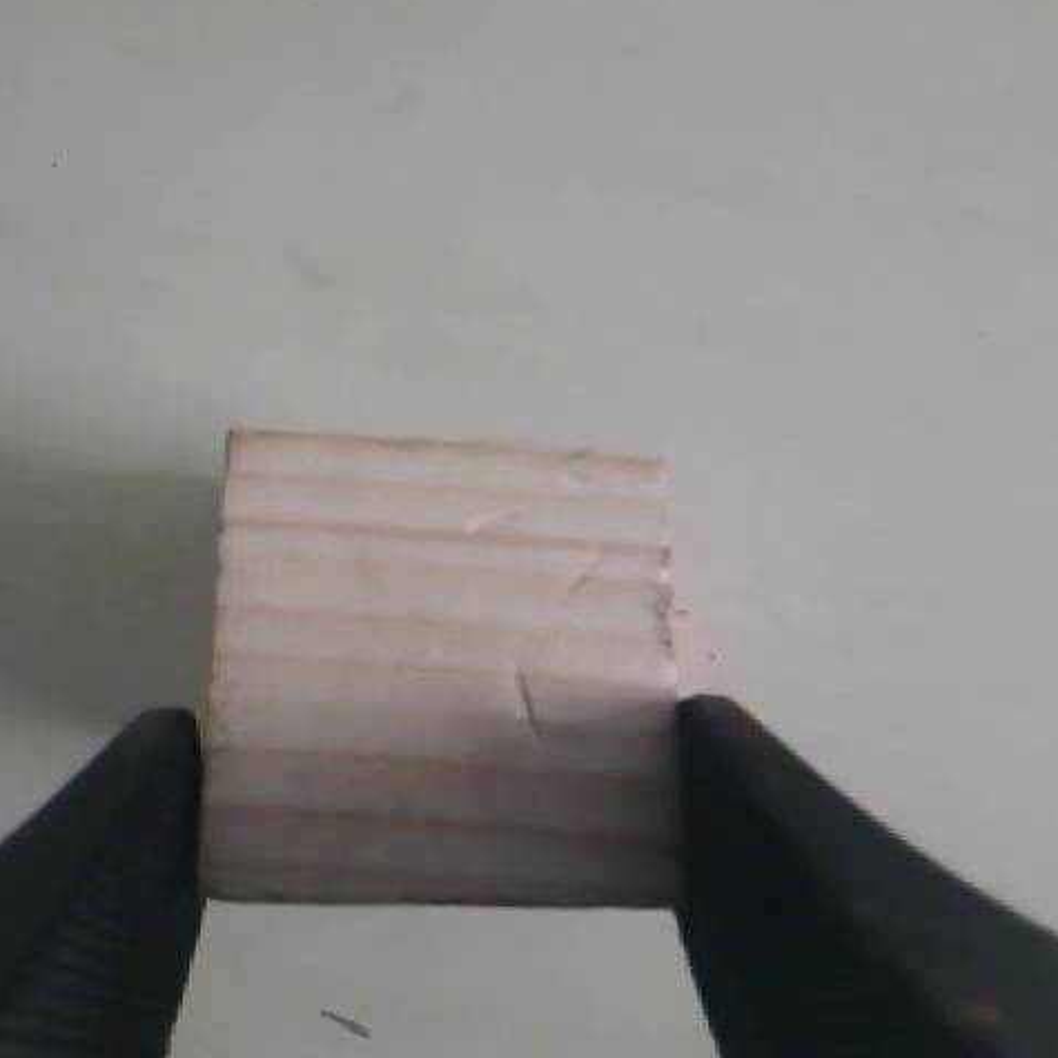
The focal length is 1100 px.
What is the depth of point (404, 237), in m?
0.33
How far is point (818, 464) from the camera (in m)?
0.32
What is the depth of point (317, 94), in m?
0.34
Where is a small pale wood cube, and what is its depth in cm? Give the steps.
Location: (437, 725)
Opposite edges: (215, 665), (674, 672)
Span in pixels = sqrt((674 - 215)^2 + (672 - 665)^2) = 459 px
Physical span ≈ 4.6 cm
Distance from the camera = focal length * physical span / span in pixels = 1100 * 4.6 / 459 = 11.0 cm
